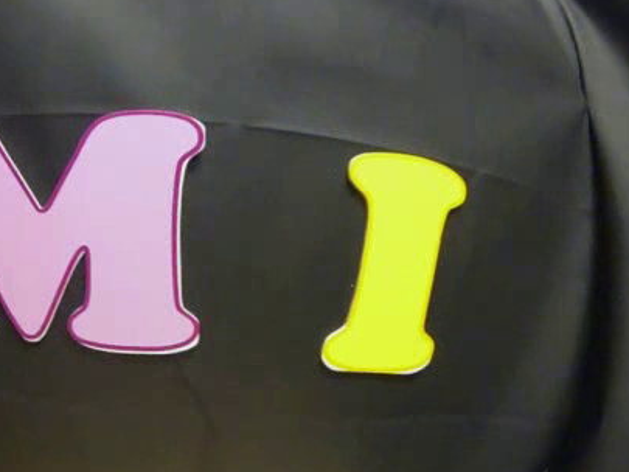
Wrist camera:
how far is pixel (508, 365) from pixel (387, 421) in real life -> About 21.7 centimetres
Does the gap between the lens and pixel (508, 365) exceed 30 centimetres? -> Yes
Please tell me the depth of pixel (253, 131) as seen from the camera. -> About 54.7 centimetres
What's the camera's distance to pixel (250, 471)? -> About 59.5 centimetres
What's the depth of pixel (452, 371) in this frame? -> About 65.8 centimetres
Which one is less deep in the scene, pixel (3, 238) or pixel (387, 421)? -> Pixel (3, 238)
